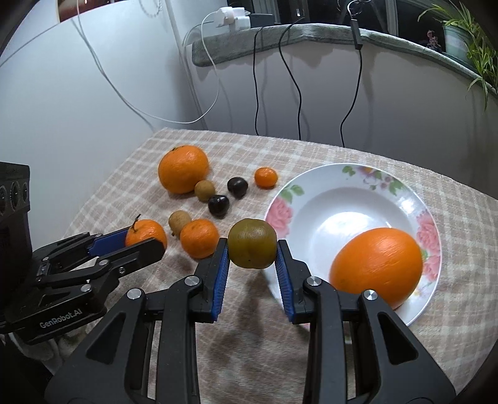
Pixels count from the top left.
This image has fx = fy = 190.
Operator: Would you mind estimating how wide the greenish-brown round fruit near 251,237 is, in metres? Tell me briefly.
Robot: The greenish-brown round fruit near 251,237 measures 0.029 metres across.
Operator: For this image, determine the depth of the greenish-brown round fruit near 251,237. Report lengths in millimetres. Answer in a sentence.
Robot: The distance between the lens and the greenish-brown round fruit near 251,237 is 107 millimetres.
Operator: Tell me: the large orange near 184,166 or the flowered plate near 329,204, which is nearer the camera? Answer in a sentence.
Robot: Between the flowered plate near 329,204 and the large orange near 184,166, the nearer to the camera turns out to be the flowered plate.
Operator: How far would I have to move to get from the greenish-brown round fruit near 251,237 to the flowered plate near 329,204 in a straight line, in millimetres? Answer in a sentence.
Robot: distance from the greenish-brown round fruit near 251,237 to the flowered plate near 329,204 is roughly 118 millimetres
